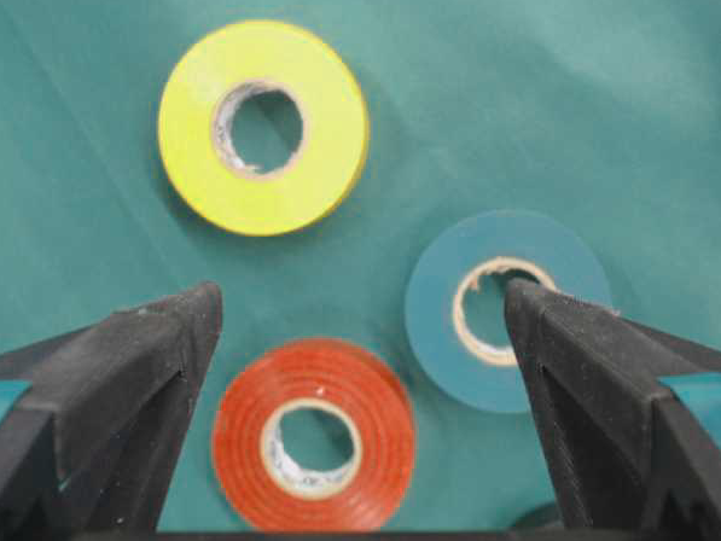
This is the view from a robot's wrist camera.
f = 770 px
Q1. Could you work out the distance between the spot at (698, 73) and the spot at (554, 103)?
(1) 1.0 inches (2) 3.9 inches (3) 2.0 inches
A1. (3) 2.0 inches

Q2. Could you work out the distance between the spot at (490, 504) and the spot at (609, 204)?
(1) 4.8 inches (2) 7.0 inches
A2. (1) 4.8 inches

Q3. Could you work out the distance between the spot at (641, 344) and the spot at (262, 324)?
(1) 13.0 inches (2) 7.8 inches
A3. (2) 7.8 inches

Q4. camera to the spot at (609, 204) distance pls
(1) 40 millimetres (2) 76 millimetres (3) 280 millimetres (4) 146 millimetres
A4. (3) 280 millimetres

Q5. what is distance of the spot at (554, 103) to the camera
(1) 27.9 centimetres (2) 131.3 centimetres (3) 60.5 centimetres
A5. (1) 27.9 centimetres

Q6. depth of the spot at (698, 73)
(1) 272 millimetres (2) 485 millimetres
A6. (1) 272 millimetres

